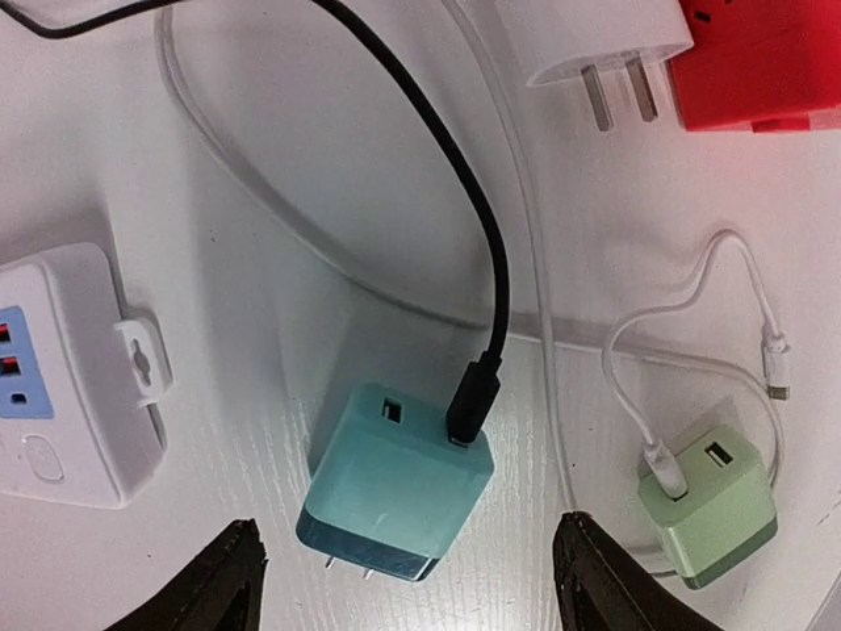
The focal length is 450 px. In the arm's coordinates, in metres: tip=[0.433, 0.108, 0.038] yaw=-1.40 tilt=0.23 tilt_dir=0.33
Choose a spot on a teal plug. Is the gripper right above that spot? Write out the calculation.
Teal plug: at (396, 477)
Where the gripper would land: (410, 507)
Offset right in the image: about -0.003 m
Offset up in the image: about 0.010 m
Image right, in the arm's axes = (cos(yaw), sin(yaw)) = (cos(-1.40), sin(-1.40)) = (0.170, -0.985)
Image up, in the arm's axes = (-sin(yaw), cos(yaw)) = (0.985, 0.170)
Move = offset right * image right + offset up * image up = -0.003 * (0.170, -0.985) + 0.010 * (0.985, 0.170) = (0.009, 0.005) m
Target = tip + move = (0.433, 0.108) + (0.009, 0.005) = (0.442, 0.113) m
Distance to move = sqrt(0.009^2 + 0.005^2) = 0.010 m
Lined up (within 0.02 m)? 0.010 < 0.02, so yes
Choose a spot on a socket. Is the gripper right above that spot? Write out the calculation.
Socket: at (66, 375)
Where the gripper would land: (410, 507)
Offset right in the image: about -0.093 m
Offset up in the image: about 0.035 m
Image right, in the arm's axes = (cos(yaw), sin(yaw)) = (cos(-1.40), sin(-1.40)) = (0.170, -0.985)
Image up, in the arm's axes = (-sin(yaw), cos(yaw)) = (0.985, 0.170)
Move = offset right * image right + offset up * image up = -0.093 * (0.170, -0.985) + 0.035 * (0.985, 0.170) = (0.019, 0.098) m
Target = tip + move = (0.433, 0.108) + (0.019, 0.098) = (0.452, 0.206) m
Distance to move = sqrt(0.019^2 + 0.098^2) = 0.100 m
Lined up (within 0.02 m)? 0.100 >= 0.02, so no
